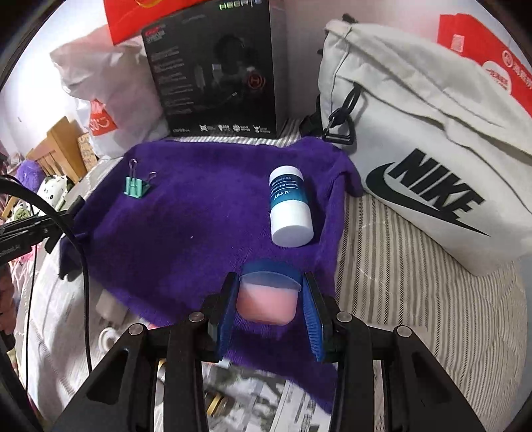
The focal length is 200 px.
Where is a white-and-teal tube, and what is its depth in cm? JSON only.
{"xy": [290, 206], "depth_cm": 16.9}
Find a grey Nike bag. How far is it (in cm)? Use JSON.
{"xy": [432, 143], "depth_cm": 12.1}
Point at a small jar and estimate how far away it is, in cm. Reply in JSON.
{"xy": [266, 299], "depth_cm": 10.4}
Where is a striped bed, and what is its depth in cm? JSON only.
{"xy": [415, 285], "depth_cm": 15.5}
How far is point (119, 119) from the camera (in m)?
0.246
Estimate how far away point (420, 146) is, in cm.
12.9
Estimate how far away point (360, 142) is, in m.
0.173
